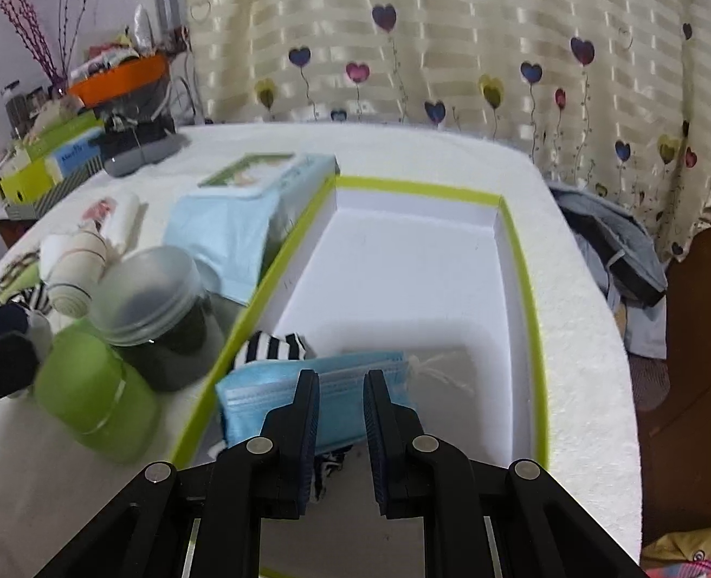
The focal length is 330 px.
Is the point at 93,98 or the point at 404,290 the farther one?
the point at 93,98

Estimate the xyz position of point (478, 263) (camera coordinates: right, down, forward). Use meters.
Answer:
(0.094, -0.020, 0.244)

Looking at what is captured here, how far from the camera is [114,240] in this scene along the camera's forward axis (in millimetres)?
261

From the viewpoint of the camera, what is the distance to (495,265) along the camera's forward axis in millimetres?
242

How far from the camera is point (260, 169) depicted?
228mm

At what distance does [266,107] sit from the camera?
628 millimetres

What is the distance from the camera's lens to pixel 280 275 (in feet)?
0.673

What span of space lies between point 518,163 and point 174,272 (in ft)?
1.435

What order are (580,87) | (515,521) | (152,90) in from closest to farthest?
(515,521)
(580,87)
(152,90)

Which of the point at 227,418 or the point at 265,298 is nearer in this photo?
the point at 227,418

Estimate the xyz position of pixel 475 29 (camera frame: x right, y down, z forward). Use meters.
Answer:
(0.242, -0.506, 0.474)

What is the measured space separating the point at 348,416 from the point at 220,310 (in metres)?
0.120

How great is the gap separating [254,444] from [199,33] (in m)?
0.740

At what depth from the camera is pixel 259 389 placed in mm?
123

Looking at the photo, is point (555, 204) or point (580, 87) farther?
point (580, 87)

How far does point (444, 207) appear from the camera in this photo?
0.901 ft

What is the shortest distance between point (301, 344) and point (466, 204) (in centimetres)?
18.4

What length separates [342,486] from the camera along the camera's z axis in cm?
13.4

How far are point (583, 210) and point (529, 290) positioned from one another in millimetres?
479

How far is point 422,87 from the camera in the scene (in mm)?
559

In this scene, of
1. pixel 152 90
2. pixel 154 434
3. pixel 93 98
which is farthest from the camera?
pixel 152 90

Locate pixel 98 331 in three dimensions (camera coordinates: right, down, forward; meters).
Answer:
(-0.129, 0.021, 0.131)

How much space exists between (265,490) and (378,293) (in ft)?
0.554
